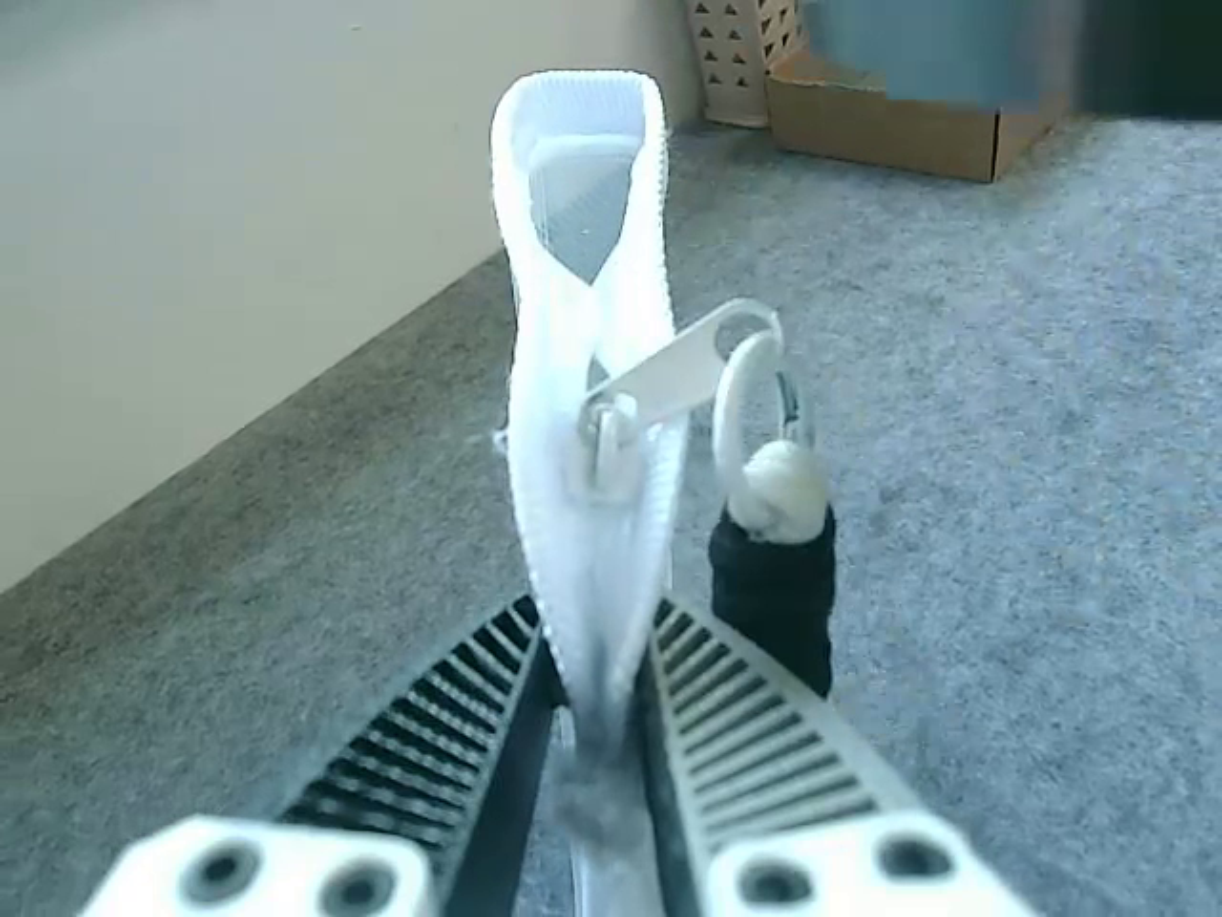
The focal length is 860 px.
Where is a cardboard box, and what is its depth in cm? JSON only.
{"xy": [829, 109], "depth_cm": 70.2}
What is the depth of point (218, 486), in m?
0.571
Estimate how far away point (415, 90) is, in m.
0.647
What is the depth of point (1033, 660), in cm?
35.6
